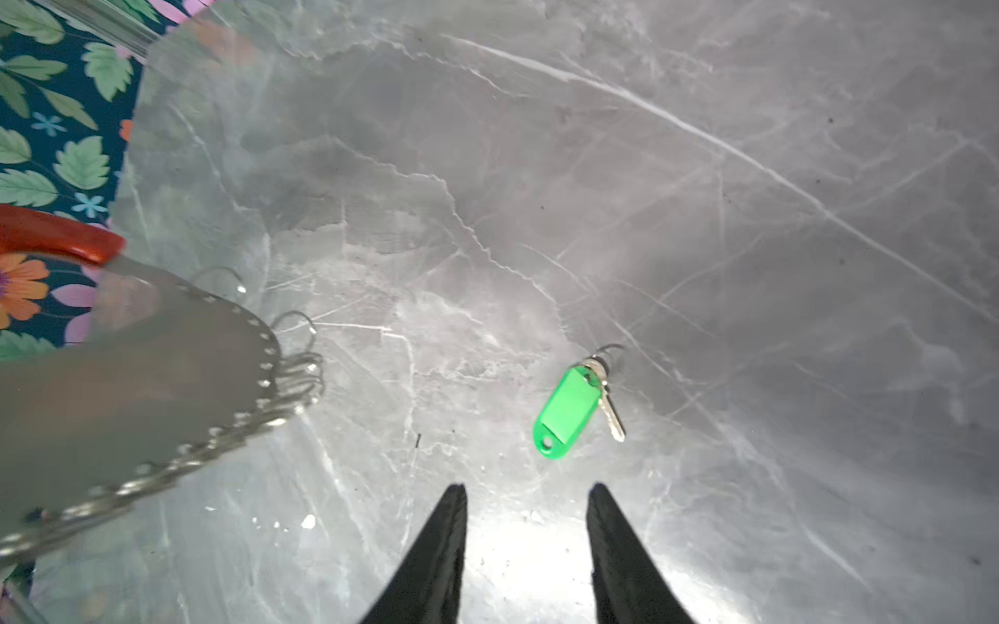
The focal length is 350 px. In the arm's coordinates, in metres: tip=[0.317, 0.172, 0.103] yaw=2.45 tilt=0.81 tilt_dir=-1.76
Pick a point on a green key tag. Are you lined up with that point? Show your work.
Green key tag: at (574, 401)
Going straight down, the gripper lands at: (601, 447)
Gap right in the image: about -0.012 m
Gap up in the image: about 0.020 m
Image right, in the arm's axes = (cos(yaw), sin(yaw)) = (cos(2.45), sin(2.45)) = (-0.770, 0.638)
Image up, in the arm's axes = (-sin(yaw), cos(yaw)) = (-0.638, -0.770)
Move = gap right * image right + gap up * image up = -0.012 * (-0.770, 0.638) + 0.020 * (-0.638, -0.770) = (-0.004, -0.023) m
Target = tip + move = (0.317, 0.172) + (-0.004, -0.023) = (0.313, 0.149) m
Distance to move = sqrt((-0.004)^2 + (-0.023)^2) = 0.023 m
Lined up (within 0.02 m)? 0.023 >= 0.02, so no
